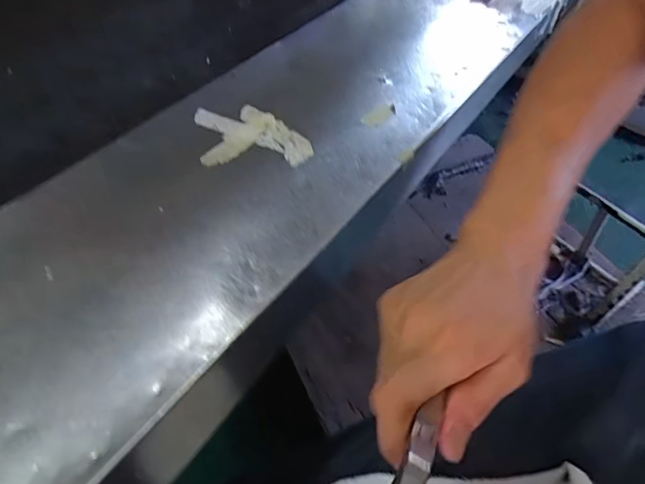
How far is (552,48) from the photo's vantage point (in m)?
0.365

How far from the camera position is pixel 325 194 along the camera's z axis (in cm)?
36.8

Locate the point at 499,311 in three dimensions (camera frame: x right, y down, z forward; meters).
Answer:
(0.101, 0.040, 0.265)

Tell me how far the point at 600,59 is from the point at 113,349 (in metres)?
0.386

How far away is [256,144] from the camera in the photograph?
0.401 metres

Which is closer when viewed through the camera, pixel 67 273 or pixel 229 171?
pixel 67 273

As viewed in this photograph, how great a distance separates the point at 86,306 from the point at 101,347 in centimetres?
3.8

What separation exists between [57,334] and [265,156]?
203 mm

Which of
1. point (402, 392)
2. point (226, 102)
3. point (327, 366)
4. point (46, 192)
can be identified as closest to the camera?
point (402, 392)

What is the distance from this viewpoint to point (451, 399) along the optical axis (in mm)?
242

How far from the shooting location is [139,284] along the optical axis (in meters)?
0.315

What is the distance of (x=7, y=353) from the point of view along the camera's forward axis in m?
0.281

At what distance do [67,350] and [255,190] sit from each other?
0.558 ft

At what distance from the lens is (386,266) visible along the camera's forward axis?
1055mm

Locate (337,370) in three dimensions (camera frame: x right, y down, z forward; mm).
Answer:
(29, 249, 902)

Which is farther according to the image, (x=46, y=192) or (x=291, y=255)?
(x=46, y=192)

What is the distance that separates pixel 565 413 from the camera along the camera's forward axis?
33.7cm

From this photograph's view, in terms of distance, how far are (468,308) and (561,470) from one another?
0.146m

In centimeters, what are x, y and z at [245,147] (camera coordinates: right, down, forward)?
(-6.6, -8.1, 39.8)

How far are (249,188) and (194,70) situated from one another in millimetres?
282

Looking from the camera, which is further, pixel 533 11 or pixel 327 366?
pixel 327 366

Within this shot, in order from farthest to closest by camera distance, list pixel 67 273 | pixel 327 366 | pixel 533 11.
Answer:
pixel 327 366 → pixel 533 11 → pixel 67 273

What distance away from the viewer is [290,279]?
31.6 cm
